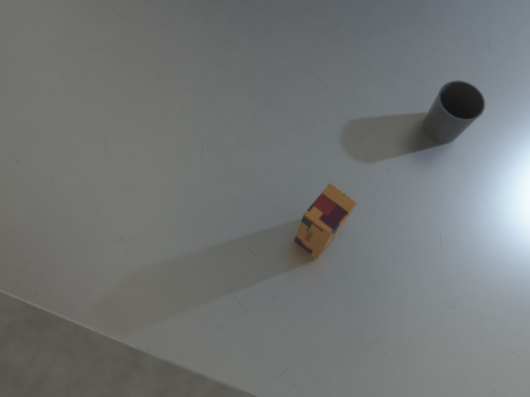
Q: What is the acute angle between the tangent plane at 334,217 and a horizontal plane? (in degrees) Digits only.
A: 0
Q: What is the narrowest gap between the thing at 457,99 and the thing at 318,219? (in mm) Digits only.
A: 146
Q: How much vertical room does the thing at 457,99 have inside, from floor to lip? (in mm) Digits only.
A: 48
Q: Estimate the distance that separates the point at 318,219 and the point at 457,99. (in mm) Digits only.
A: 229
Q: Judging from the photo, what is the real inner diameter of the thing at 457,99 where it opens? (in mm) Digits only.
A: 43
